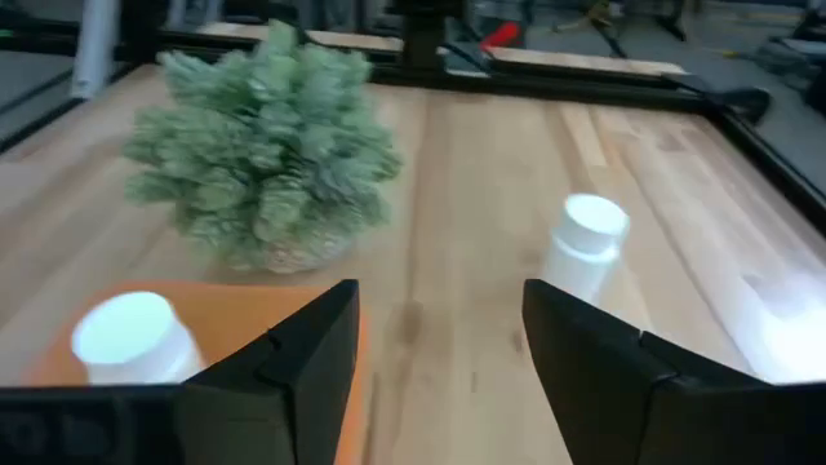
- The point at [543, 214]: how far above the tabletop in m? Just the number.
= 0.000
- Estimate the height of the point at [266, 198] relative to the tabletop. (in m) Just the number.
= 0.094
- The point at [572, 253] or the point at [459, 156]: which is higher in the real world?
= point at [572, 253]
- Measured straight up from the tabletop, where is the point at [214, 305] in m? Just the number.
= 0.061
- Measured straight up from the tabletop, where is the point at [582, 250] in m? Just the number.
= 0.053
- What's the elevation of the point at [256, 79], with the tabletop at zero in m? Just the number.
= 0.135
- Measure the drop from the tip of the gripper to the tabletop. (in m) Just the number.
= 0.136
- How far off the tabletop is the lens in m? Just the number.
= 0.222
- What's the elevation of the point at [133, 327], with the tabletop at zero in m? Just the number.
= 0.073
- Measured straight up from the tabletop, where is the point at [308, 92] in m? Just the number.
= 0.129
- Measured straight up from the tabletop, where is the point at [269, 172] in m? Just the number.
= 0.098
